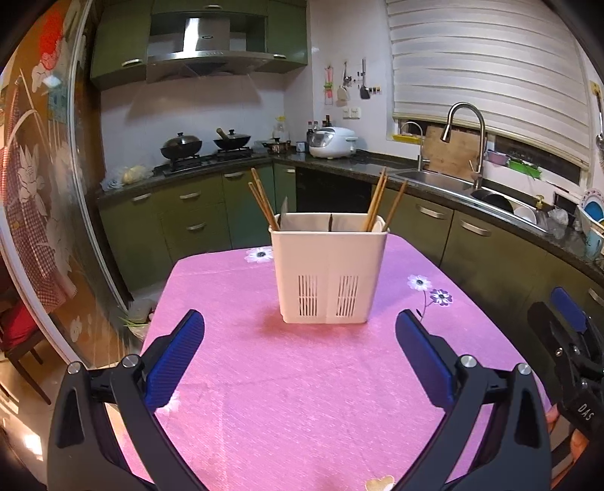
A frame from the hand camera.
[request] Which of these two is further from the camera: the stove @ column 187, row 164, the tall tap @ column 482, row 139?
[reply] The stove.
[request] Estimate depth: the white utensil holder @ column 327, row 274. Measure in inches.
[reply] 11.5in.
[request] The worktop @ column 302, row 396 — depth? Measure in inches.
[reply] 9.4in.
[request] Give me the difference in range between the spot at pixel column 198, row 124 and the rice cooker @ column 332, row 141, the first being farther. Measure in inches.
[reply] 12.2in.
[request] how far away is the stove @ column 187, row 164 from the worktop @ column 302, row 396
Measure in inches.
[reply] 64.4in.
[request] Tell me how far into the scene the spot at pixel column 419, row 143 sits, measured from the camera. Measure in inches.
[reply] 48.4in.
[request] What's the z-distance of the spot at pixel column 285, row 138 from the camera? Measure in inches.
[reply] 82.5in.
